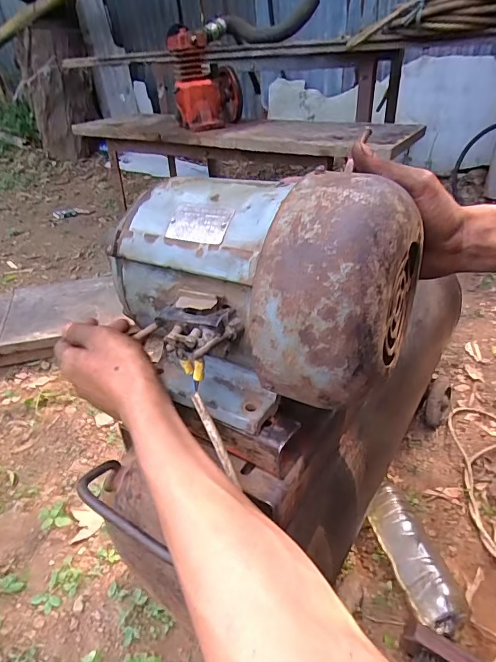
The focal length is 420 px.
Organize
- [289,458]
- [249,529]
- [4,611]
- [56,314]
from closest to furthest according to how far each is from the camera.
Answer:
[249,529]
[289,458]
[4,611]
[56,314]

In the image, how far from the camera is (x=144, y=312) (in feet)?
1.118

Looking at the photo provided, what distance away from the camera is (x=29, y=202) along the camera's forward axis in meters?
2.015

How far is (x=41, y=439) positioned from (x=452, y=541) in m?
0.715

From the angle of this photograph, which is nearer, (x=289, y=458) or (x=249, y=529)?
(x=249, y=529)

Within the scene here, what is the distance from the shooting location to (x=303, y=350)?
25.2 cm

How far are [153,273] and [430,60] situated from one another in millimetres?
2061

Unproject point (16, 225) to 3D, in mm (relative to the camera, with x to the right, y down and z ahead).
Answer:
(-977, -448, 1772)

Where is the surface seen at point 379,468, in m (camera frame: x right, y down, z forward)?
(0.151, 0.158, 0.479)

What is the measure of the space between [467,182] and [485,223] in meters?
2.110

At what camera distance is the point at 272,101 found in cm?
221.6

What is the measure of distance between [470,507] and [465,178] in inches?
78.06

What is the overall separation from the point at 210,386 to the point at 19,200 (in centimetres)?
210.0

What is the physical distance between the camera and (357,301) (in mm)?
238

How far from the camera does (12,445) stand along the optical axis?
78.3 centimetres

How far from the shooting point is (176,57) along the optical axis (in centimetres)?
106.4

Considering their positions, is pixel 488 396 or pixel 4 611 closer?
pixel 4 611

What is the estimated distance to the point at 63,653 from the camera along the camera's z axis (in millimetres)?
500

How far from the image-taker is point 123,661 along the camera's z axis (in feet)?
1.536

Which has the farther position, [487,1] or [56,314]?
[56,314]

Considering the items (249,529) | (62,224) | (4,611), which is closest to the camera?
(249,529)

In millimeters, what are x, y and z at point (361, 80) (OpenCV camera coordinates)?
(318, -701, 1172)

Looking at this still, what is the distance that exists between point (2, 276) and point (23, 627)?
115.2 cm
